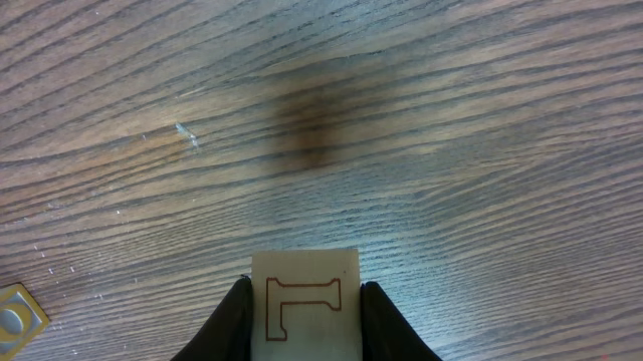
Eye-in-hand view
When you look at this picture and think about how far things are from the camera, which would you say is nearer, the held cube @ column 303, row 305 or the point at column 175, row 223?
the held cube @ column 303, row 305

When you look at this picture and think about how far things are from the camera, which would you say is nearer, the point at column 491, row 280 or the point at column 401, row 39?
the point at column 401, row 39

Quick check: how far is the held cube @ column 303, row 305 from the point at column 269, row 137? I need it in cm.
8.6 centimeters

Depth estimate for the point at column 427, row 262, please. I need it in cm.
16.7 centimeters

How far into the scene is the point at column 583, row 209, counting from the camera? I need it in cm.
15.4 centimeters

